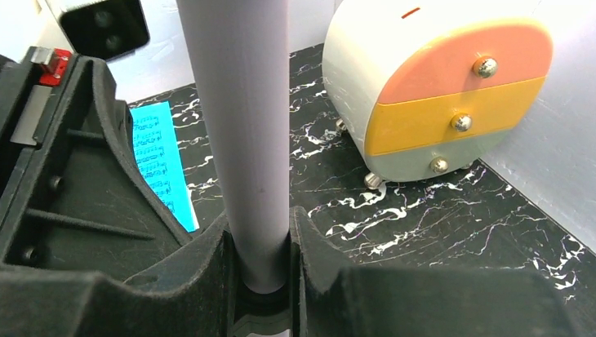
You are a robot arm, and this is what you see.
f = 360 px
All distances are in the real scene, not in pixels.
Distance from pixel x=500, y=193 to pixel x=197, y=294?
56.0 centimeters
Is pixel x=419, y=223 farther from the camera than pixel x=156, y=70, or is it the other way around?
pixel x=156, y=70
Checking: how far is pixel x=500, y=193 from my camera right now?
53.1 centimeters
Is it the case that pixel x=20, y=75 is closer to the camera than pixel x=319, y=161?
yep
